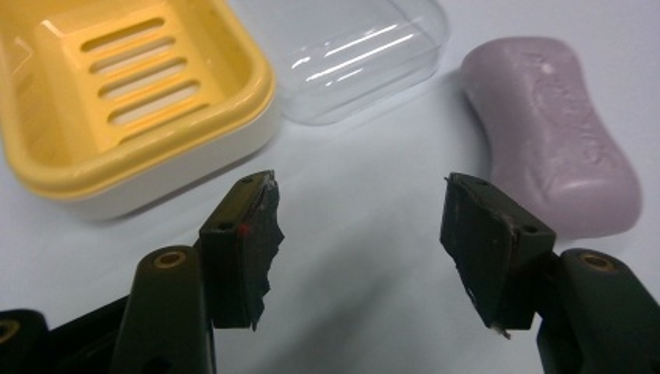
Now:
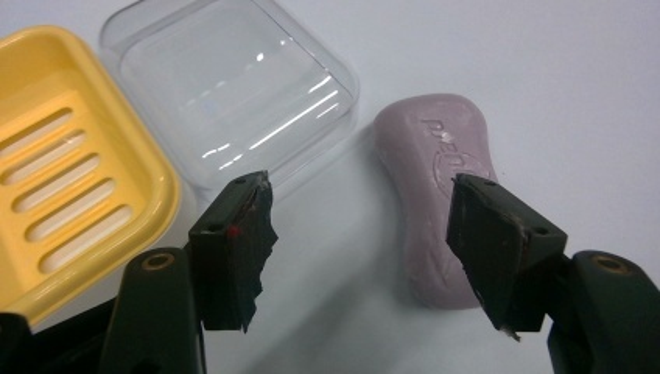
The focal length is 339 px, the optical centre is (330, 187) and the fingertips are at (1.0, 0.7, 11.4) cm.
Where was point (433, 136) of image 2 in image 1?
[533, 66]
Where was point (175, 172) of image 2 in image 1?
[272, 65]
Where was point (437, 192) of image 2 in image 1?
[538, 115]
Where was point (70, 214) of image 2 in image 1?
[153, 107]
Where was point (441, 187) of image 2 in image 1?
[541, 111]
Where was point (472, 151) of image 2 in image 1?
[573, 84]
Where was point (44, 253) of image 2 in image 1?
[124, 135]
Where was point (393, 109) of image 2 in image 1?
[488, 46]
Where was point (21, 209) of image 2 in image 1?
[106, 97]
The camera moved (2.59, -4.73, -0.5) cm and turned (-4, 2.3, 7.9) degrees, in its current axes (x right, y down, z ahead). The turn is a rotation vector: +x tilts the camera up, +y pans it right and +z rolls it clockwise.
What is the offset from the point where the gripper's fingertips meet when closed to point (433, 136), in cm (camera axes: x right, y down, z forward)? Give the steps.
In image 1: (533, 66)
Lens distortion: small
Corrected for the turn = (533, 66) rotated by (4, -2.3, -7.9) degrees = (501, 15)
Shift in y = 15 − 136 = -121 px
Pixels from centre = 15 − 187 = -172 px
Depth = (focal length × move down − pixels from centre × move ahead) ÷ shift = (339 × (-4.73) − (-172) × (-0.5)) ÷ (-121) = (-1603.47 − 86) ÷ (-121) = -1689.47 ÷ (-121) = 14.0 cm
Right of the camera = (x − centre x) × depth ÷ focal length = (433 − 330) × 14.0 ÷ 339 = 4.3 cm
Down from the camera = (y − centre y) × depth ÷ focal length = (136 − 187) × 14.0 ÷ 339 = -2.1 cm
Offset = (right, down, depth) − fingertips = (4.3, -2.1, 14.0) − (1.0, 0.7, 11.4) = (3.3, -2.8, 2.6) cm
Between the fingers? no
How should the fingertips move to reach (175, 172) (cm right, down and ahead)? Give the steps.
In image 1: (272, 65)
Lens distortion: small
Corrected for the turn = (272, 65) rotated by (4, -2.3, -7.9) degrees = (238, 47)
Shift in y = 47 − 172 = -125 px
Pixels from centre = 47 − 187 = -140 px
Depth = (focal length × move down − pixels from centre × move ahead) ÷ shift = (339 × (-4.73) − (-140) × (-0.5)) ÷ (-125) = (-1603.47 − 70) ÷ (-125) = -1673.47 ÷ (-125) = 13.4 cm
Right of the camera = (x − centre x) × depth ÷ focal length = (175 − 330) × 13.4 ÷ 339 = -6.1 cm
Down from the camera = (y − centre y) × depth ÷ focal length = (172 − 187) × 13.4 ÷ 339 = -0.6 cm
Offset = (right, down, depth) − fingertips = (-6.1, -0.6, 13.4) − (1.0, 0.7, 11.4) = (-7.1, -1.3, 2.0) cm
Between the fingers? no
